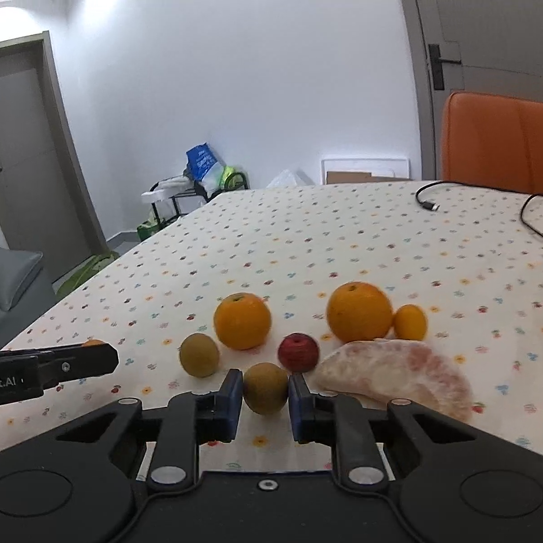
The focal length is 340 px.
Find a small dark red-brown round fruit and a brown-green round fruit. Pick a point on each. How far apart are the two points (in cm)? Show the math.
Small dark red-brown round fruit: at (299, 349), depth ≈ 19.7 cm
Brown-green round fruit: at (199, 355), depth ≈ 20.3 cm
Gap in the image plane ≈ 6.1 cm
Depth gap = 20.3 - 19.7 = 0.6 cm
Distance = √(gap in the image plane² + depth gap²) = √(6.1² + 0.6²) = 6.1 cm
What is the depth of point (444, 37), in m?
1.039
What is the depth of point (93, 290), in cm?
35.8
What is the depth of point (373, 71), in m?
1.310
